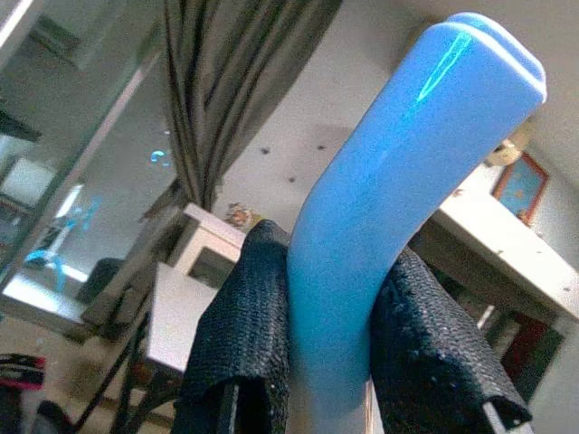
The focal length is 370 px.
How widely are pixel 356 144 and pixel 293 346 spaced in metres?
0.043

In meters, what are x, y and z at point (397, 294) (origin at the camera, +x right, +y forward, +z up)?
(0.020, 0.068, -0.015)

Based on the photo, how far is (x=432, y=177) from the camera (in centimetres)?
6.8

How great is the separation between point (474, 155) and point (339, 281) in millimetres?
35

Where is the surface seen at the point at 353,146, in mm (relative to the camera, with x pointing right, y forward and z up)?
(12, 72, 13)

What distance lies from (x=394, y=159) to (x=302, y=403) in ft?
0.182

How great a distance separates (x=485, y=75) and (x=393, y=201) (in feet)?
0.087

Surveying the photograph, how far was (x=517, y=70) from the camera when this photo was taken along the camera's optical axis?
63 millimetres

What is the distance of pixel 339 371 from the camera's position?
0.250 ft

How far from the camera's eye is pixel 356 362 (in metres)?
0.076

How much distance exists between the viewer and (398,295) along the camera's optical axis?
0.068 m

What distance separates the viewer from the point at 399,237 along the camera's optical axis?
0.229 feet

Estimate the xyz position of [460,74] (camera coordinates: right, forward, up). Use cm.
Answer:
(3.0, 6.3, 2.4)

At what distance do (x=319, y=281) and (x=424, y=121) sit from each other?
3.5 centimetres

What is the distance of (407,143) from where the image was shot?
6.6cm

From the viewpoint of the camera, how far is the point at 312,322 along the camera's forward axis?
7.3 centimetres

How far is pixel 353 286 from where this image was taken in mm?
71

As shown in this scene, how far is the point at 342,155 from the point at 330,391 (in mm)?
50
